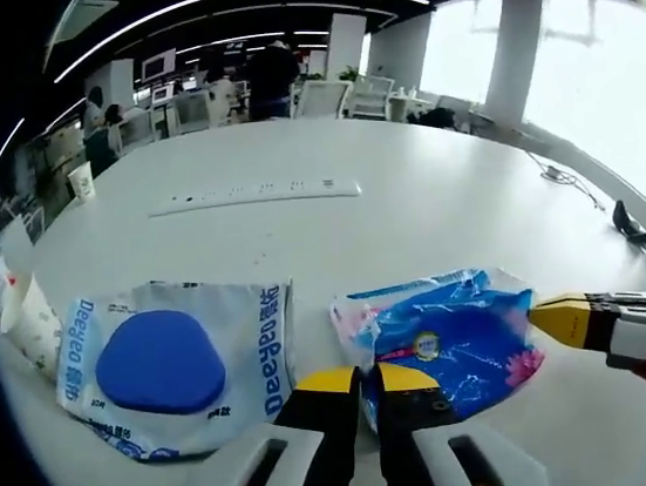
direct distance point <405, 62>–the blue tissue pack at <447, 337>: 465.8 centimetres
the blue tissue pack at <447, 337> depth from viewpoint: 12.9 centimetres
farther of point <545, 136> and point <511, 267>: Point <545, 136>
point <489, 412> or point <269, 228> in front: Point <489, 412>
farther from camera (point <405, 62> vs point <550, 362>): Point <405, 62>
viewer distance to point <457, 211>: 29.3 centimetres
